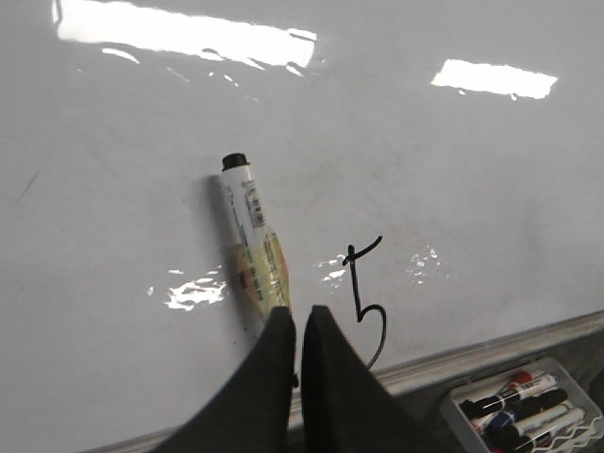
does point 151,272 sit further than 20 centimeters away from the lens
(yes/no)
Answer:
Yes
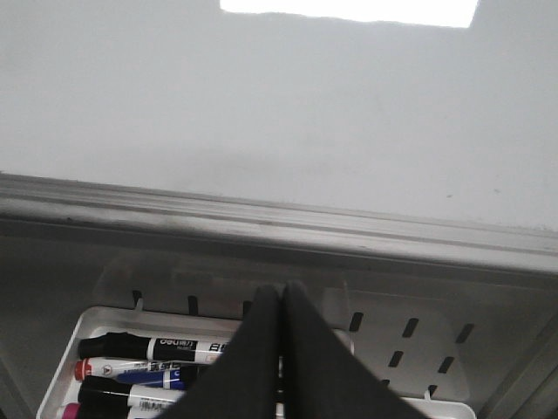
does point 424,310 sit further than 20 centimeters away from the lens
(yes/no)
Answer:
Yes
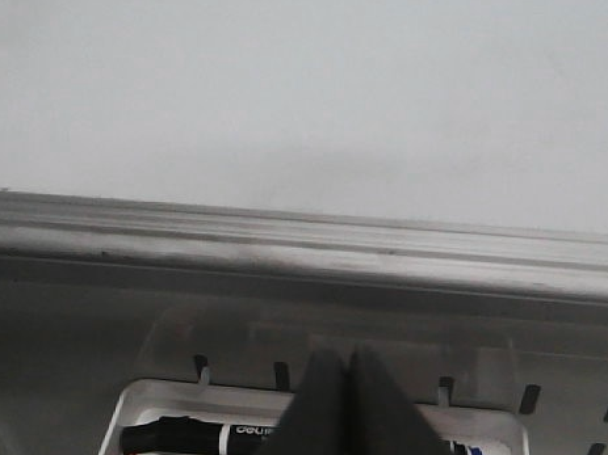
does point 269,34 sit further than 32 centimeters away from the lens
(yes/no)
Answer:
No
